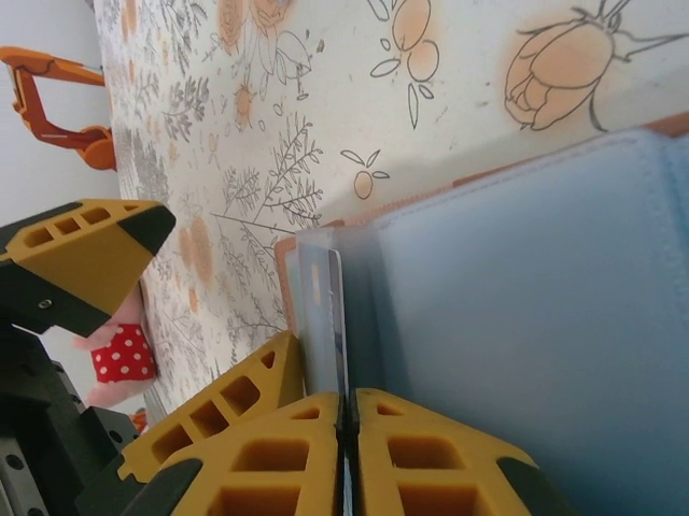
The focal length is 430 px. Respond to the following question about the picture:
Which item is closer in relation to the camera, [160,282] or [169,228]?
[169,228]

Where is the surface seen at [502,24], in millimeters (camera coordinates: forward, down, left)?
(78, -43, -29)

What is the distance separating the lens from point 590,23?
66 millimetres

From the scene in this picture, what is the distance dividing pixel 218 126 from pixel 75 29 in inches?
20.88

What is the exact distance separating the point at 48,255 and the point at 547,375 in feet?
0.615

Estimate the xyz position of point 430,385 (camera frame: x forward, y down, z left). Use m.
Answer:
(0.096, 0.029, -0.019)

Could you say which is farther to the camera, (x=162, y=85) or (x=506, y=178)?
(x=162, y=85)

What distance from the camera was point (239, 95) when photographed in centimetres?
18.3

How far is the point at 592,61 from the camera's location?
6.6 cm

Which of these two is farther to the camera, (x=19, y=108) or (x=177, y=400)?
(x=19, y=108)

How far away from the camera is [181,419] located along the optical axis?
12.6 cm

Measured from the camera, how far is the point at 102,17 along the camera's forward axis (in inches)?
18.08

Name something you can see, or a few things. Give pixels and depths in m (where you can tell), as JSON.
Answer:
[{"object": "toy", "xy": [117, 356], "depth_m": 0.493}, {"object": "credit card", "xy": [337, 311]}]

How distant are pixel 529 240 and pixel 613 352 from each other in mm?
21

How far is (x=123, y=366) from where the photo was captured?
492 mm

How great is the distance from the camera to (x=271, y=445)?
7.1cm

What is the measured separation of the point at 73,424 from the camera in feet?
0.521

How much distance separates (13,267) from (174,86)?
15.1 centimetres
